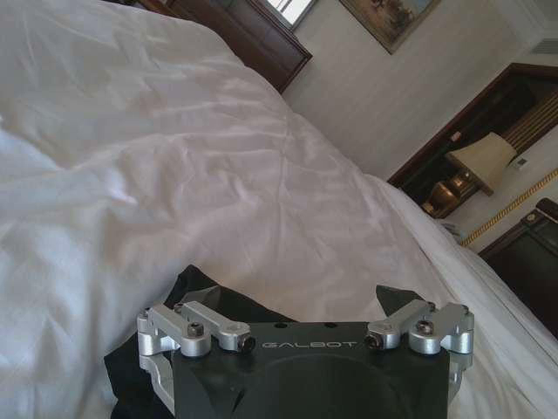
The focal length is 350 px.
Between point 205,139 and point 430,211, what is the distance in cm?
239.6

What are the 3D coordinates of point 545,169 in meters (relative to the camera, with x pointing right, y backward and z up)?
(1.756, -2.260, 0.300)

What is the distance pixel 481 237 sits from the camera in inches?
92.30

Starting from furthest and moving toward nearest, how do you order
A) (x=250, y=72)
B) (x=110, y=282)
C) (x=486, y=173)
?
1. (x=486, y=173)
2. (x=250, y=72)
3. (x=110, y=282)

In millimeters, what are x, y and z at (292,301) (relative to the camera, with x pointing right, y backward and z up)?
(14, -389, -98)

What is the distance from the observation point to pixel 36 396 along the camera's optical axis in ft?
0.543

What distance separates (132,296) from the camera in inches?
9.45

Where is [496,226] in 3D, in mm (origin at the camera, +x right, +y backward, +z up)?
(1456, -2301, -77)

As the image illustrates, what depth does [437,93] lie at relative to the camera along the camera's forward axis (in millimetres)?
3427

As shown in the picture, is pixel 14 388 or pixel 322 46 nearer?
pixel 14 388

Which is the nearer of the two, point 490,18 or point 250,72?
point 250,72

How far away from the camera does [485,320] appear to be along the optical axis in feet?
3.107

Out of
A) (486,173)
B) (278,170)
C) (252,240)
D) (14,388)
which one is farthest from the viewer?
(486,173)

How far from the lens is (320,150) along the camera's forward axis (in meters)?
1.171

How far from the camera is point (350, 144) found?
3657 millimetres

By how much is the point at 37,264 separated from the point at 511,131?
3253 millimetres

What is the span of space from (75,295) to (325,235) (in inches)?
17.61

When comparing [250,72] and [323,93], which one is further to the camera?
[323,93]

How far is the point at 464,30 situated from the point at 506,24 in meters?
0.387

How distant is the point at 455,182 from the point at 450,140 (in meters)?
1.210

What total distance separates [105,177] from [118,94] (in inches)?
7.55

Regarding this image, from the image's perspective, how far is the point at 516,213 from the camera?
2237 millimetres

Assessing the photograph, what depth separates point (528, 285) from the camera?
1877 mm
